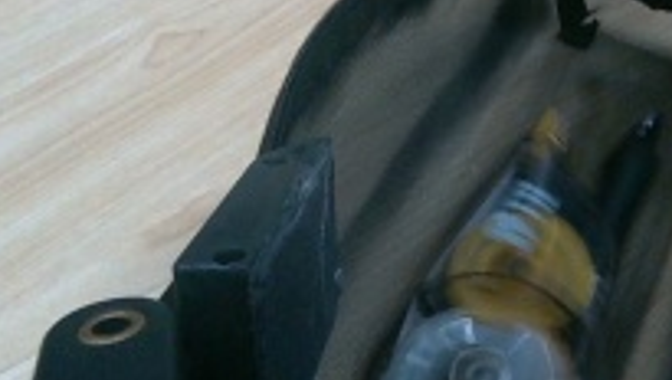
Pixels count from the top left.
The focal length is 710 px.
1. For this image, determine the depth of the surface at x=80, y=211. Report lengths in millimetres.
203 mm
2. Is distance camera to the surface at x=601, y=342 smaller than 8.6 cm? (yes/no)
No
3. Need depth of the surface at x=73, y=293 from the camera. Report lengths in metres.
0.191 m
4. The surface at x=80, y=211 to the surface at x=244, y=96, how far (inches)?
2.2 in
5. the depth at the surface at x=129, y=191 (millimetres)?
205 mm
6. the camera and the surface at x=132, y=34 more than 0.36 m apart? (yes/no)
No
